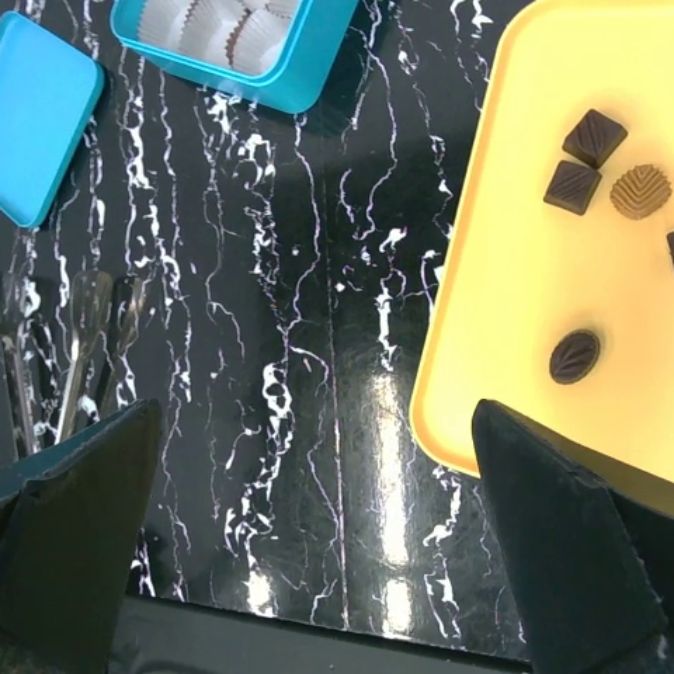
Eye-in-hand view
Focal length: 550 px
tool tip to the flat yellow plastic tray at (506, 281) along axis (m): 0.18
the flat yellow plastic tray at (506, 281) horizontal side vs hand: right
